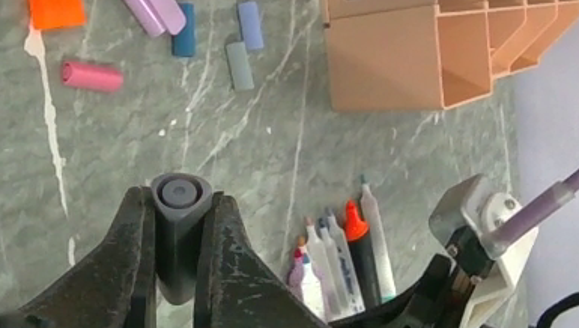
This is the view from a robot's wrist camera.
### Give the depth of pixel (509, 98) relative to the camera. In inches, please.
Looks like 30.0 inches.

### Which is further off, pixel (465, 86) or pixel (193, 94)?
Probably pixel (465, 86).

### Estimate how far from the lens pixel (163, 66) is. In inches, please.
Around 14.3 inches.

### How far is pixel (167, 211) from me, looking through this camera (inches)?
It's 4.8 inches away.

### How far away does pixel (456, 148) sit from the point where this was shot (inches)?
It's roughly 26.0 inches from the lens.

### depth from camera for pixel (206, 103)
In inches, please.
Estimated at 15.4 inches.

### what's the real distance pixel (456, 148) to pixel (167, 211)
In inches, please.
~22.4 inches

